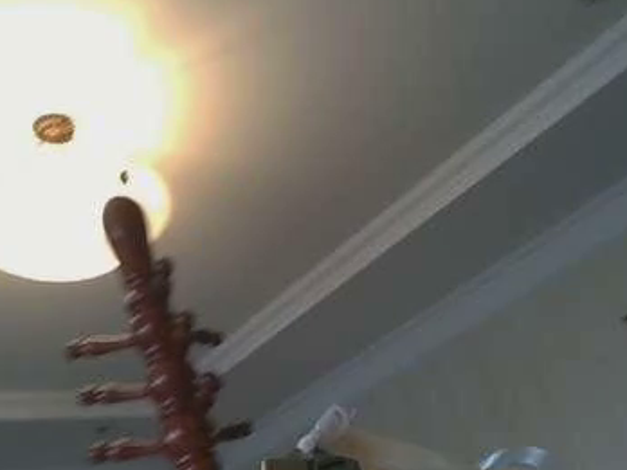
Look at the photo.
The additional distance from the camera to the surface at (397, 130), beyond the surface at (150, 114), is 0.54 meters.
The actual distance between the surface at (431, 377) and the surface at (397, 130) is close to 1.94 meters.
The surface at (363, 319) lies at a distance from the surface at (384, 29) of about 2.04 meters.
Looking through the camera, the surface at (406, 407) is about 4.34 meters away.
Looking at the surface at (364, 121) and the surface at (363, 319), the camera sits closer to the surface at (364, 121).
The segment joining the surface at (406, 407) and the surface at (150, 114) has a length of 2.75 meters.
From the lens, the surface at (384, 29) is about 2.35 meters away.
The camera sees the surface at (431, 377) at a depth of 4.25 meters.
